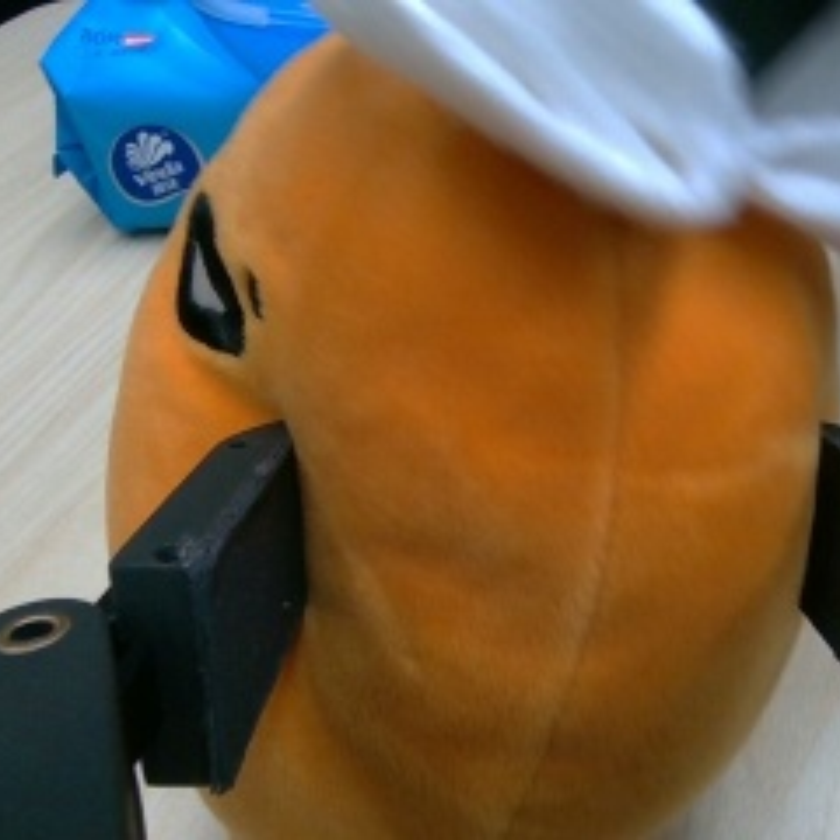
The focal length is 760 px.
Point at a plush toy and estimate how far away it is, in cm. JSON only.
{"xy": [491, 285], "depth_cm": 7.7}
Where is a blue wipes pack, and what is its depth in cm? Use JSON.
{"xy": [155, 64], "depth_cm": 25.9}
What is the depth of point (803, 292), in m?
0.080
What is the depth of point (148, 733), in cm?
6.6
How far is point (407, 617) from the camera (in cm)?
7.8
